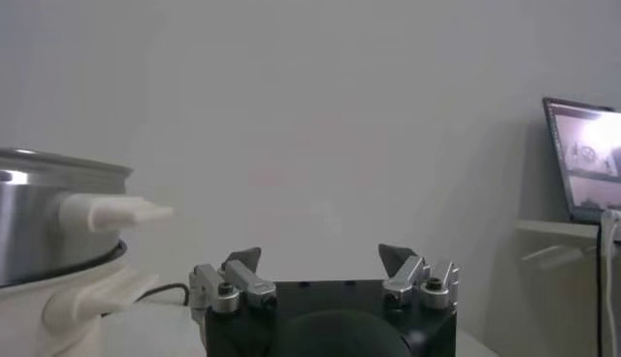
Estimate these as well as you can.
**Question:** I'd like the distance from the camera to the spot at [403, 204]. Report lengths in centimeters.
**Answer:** 65.1 cm

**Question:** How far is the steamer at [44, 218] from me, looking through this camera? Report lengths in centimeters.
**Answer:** 18.8 cm

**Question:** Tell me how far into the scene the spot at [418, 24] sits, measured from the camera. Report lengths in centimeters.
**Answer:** 66.3 cm

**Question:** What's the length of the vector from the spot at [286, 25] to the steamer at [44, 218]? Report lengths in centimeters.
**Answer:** 55.1 cm

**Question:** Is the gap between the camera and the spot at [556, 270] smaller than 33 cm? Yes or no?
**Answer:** no

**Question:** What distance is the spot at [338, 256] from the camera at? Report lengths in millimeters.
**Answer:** 623 mm

